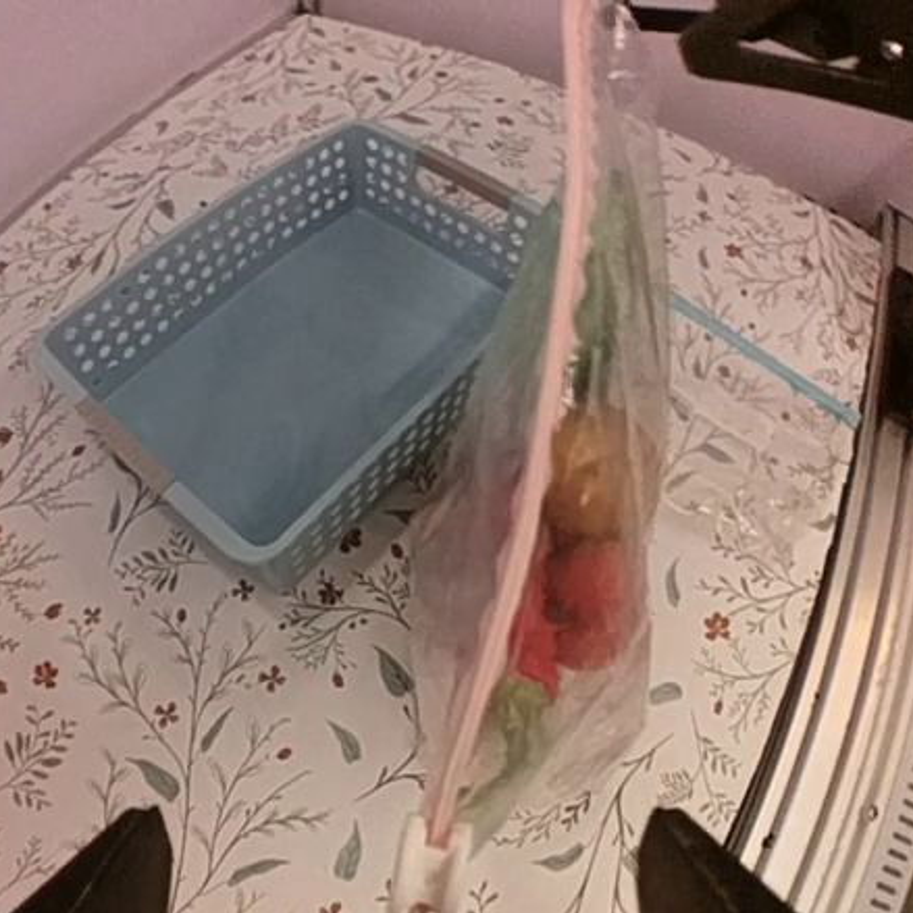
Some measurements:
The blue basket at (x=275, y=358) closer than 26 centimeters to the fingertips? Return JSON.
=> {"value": false}
